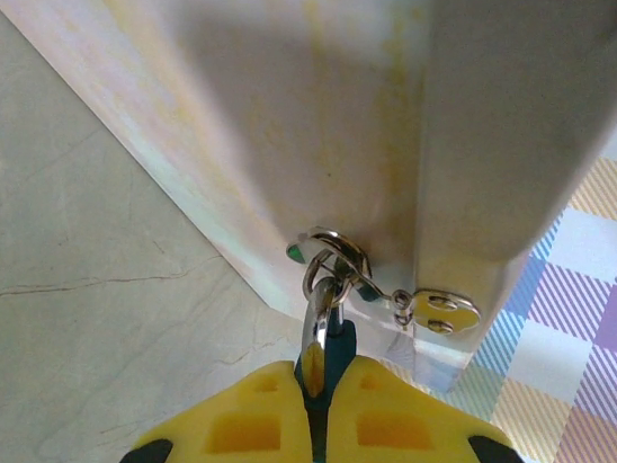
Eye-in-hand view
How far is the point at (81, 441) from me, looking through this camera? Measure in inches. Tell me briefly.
Close to 4.8 in.
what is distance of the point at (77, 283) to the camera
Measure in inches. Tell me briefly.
4.0 in from the camera.
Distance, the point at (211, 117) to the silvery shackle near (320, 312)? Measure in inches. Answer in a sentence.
I get 1.6 in.
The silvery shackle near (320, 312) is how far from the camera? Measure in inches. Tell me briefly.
Roughly 3.4 in.
